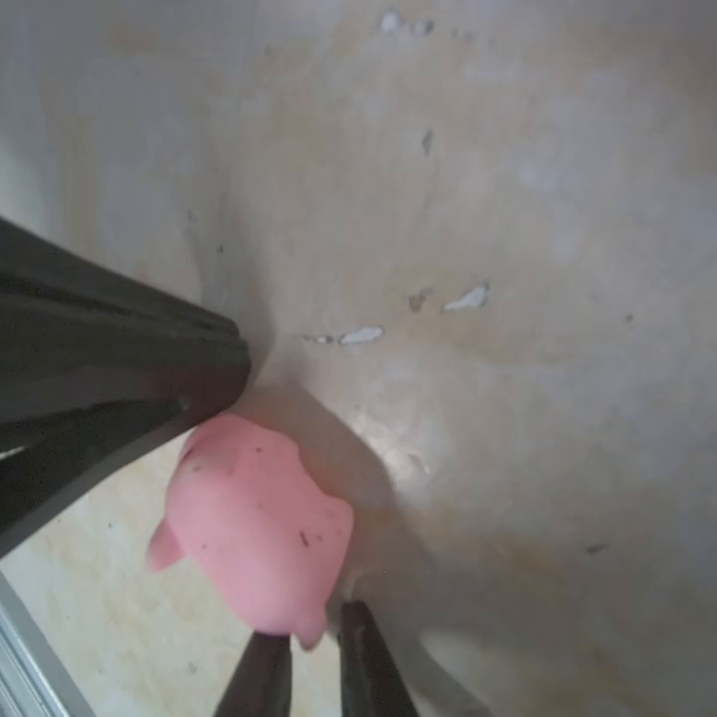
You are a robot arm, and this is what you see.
the pink pig observed depth - 7.7 centimetres
the pink pig grasp width - 3.9 centimetres
